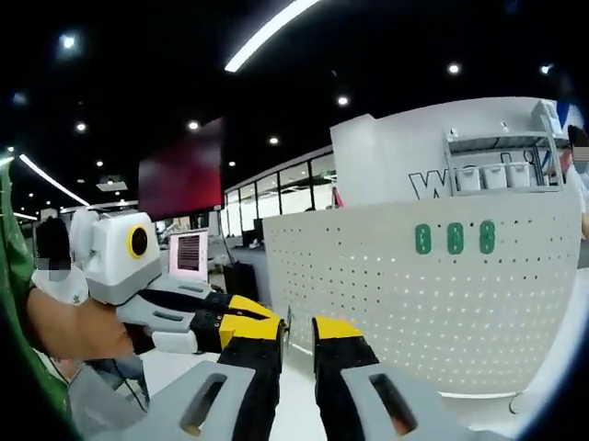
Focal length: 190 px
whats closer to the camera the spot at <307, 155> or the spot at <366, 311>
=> the spot at <366, 311>
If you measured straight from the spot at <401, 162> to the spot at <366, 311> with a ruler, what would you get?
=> approx. 2603 millimetres
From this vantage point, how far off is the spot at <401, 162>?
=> approx. 2306 millimetres
